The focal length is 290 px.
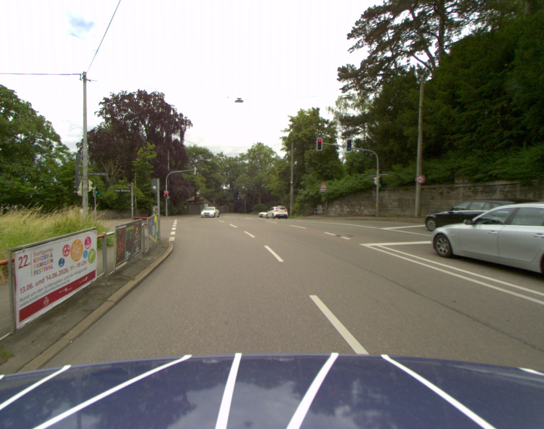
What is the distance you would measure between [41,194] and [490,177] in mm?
33296

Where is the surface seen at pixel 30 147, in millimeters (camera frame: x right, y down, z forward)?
(-23035, -6327, 24489)

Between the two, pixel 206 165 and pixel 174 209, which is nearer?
pixel 174 209

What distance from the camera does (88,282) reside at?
14.2 ft

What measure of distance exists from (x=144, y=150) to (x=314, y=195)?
2199 cm

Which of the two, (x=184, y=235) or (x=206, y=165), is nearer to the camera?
(x=184, y=235)

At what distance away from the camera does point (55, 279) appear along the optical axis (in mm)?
3496

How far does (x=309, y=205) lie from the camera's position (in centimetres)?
3518

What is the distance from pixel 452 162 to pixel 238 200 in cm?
5356

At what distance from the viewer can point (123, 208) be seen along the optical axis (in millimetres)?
29748

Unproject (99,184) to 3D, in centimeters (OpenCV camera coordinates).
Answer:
(-1768, -308, 2709)

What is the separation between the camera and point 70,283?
12.5ft

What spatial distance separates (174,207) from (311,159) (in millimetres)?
20334

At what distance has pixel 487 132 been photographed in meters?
17.3

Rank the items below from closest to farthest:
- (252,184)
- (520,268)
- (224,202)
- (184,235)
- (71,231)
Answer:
1. (520,268)
2. (71,231)
3. (184,235)
4. (252,184)
5. (224,202)

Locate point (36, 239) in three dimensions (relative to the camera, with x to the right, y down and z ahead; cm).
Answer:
(-683, 74, 749)

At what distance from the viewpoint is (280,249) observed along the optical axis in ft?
35.1

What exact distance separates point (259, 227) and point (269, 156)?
50483 mm

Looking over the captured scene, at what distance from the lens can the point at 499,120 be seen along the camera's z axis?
1667cm

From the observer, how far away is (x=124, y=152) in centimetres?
3355

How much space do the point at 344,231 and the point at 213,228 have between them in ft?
28.6

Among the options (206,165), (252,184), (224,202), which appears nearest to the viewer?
(206,165)

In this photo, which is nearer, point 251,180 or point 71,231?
point 71,231
